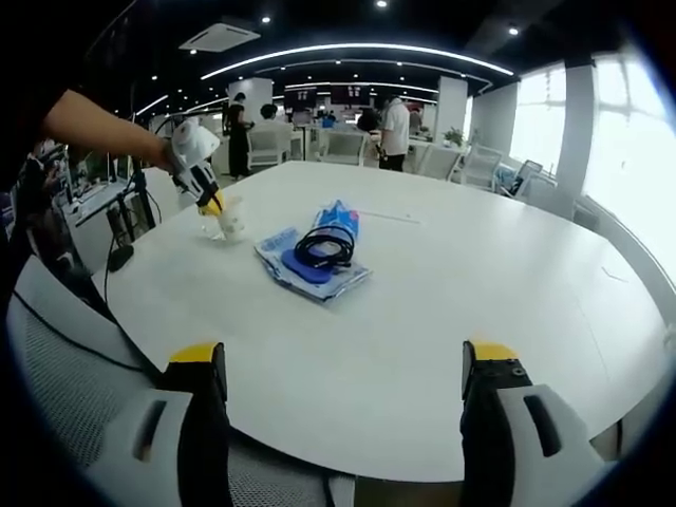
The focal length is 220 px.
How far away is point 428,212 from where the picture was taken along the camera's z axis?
64.3 cm

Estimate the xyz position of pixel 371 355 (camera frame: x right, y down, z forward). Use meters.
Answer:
(0.036, 0.132, 0.254)

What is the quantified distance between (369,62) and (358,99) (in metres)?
2.796

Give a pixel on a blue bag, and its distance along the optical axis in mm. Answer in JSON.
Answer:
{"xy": [313, 273], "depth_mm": 371}

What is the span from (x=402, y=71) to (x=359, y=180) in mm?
5698

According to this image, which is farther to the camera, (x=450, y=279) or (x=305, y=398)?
(x=450, y=279)

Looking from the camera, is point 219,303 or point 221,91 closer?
point 219,303

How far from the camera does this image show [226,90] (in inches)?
179.10

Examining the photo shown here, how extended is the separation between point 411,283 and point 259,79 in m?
6.948

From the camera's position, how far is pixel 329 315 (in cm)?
31.0

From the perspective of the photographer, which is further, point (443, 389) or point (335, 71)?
point (335, 71)

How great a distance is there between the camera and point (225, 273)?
37.3 centimetres

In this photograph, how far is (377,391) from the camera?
0.211 meters

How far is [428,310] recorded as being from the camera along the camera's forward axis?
319 mm

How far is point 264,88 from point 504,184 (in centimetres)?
635.3

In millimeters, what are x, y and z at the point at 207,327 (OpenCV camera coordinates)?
(-195, 114, 266)

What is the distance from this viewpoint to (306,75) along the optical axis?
16.037 ft

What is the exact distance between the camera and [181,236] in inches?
18.73
